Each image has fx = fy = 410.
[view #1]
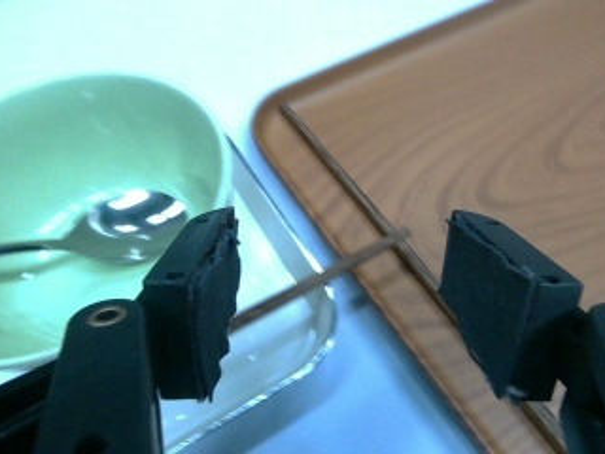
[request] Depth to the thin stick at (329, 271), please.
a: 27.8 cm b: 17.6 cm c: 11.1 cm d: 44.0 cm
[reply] b
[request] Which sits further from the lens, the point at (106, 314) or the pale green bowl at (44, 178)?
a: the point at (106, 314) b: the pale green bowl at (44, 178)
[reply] b
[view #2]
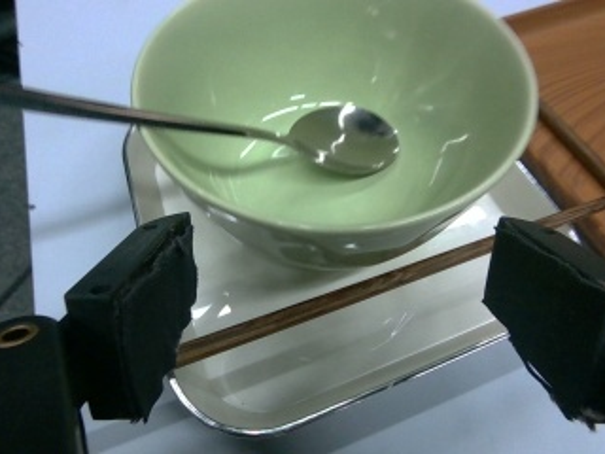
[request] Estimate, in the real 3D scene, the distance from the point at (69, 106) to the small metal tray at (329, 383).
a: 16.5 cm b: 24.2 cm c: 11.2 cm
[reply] c
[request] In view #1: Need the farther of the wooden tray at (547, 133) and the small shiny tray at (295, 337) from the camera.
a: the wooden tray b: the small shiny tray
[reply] a
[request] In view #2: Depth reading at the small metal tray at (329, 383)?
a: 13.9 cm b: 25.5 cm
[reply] a
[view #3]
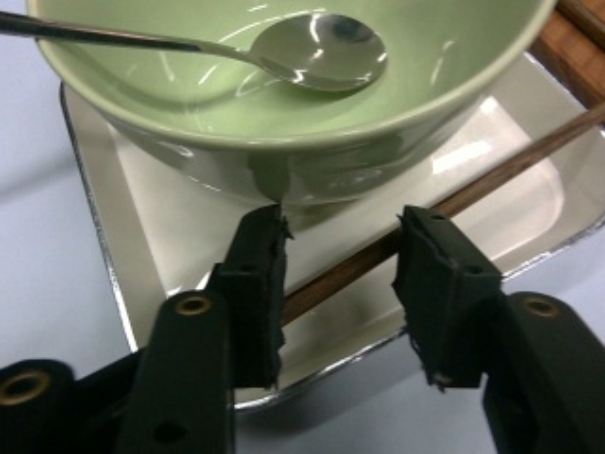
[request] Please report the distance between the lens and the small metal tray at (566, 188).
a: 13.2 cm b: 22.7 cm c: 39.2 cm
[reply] a
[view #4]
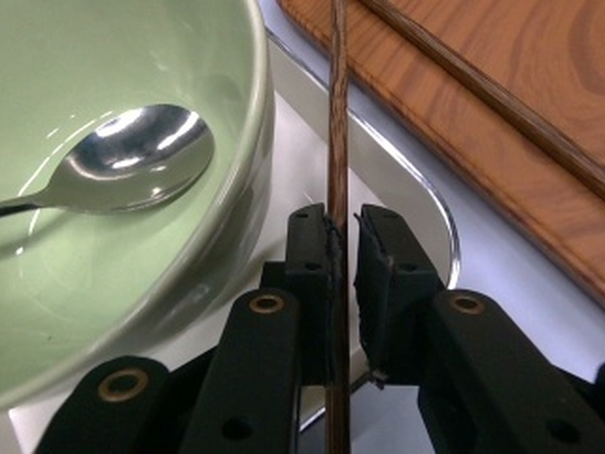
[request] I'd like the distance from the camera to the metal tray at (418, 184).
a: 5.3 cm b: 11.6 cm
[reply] b
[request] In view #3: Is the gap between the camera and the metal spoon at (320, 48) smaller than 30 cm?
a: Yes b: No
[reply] a
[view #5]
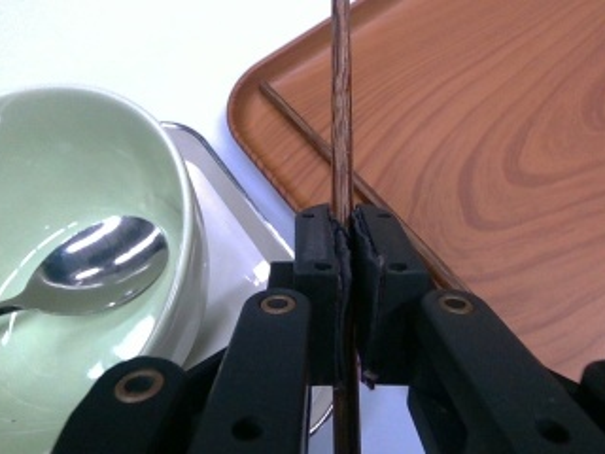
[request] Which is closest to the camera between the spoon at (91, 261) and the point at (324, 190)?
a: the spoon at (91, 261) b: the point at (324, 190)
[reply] a
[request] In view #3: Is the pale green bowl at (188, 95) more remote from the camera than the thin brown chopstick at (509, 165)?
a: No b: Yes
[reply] b
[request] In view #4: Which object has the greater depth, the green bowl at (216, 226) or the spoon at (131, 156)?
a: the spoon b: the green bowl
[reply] a
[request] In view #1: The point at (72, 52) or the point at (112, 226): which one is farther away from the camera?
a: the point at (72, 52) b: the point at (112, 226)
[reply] a
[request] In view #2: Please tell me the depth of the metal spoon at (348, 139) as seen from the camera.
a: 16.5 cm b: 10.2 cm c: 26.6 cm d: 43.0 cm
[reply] a
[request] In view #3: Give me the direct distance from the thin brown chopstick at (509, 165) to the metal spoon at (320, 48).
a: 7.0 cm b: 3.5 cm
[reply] a
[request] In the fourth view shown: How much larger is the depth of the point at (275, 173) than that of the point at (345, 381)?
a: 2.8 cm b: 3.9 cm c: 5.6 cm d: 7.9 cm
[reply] c
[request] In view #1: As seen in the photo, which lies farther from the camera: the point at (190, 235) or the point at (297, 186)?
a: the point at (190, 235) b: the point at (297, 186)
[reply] b
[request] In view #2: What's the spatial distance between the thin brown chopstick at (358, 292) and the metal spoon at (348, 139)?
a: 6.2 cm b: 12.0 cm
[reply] a
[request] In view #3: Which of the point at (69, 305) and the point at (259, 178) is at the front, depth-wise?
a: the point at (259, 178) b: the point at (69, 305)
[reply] a
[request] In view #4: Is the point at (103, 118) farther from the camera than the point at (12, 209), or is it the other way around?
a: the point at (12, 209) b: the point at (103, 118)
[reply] b
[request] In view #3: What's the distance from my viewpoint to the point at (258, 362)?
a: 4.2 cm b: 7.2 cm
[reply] b
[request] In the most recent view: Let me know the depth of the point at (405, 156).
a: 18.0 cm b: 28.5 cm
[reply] a
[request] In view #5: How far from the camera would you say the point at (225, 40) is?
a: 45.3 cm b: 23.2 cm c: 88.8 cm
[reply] b
